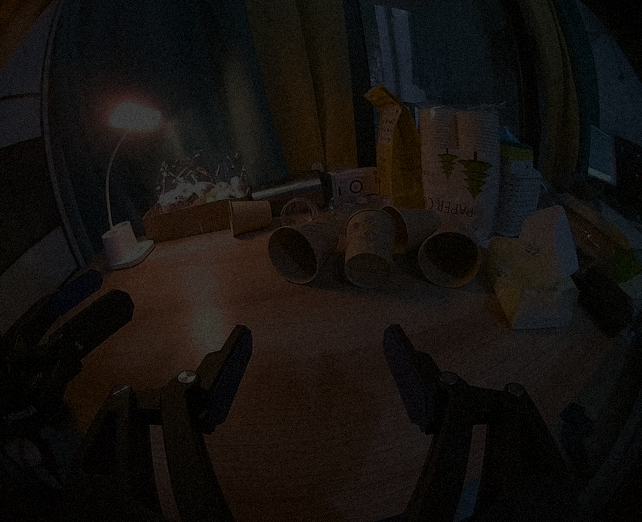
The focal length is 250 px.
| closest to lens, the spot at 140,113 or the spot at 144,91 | spot at 140,113 |
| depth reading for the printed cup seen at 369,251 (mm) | 263 |
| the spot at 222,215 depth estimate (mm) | 493 |
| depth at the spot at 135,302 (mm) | 302 |
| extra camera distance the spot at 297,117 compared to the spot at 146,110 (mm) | 144 |
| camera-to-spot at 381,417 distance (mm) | 154 |
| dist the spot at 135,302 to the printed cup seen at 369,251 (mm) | 348 |
